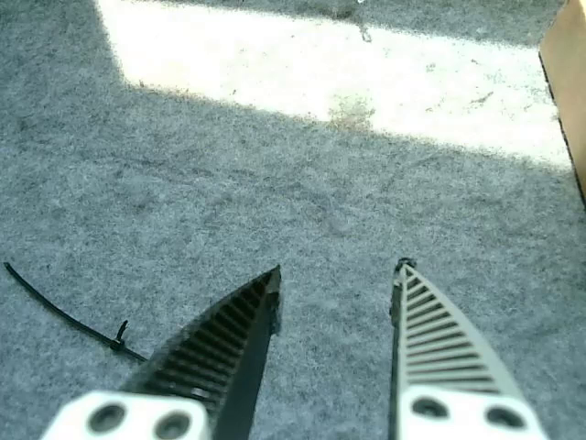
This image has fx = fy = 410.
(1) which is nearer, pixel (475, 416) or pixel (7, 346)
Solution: pixel (475, 416)
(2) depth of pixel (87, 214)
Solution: 216 mm
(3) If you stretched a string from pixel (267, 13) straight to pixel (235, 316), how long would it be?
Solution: 203 mm
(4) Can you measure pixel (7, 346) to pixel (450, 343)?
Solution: 203 mm
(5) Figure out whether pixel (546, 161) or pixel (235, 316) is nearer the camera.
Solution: pixel (235, 316)
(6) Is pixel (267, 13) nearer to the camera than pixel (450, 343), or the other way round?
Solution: pixel (450, 343)
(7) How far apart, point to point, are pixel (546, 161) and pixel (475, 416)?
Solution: 174 mm
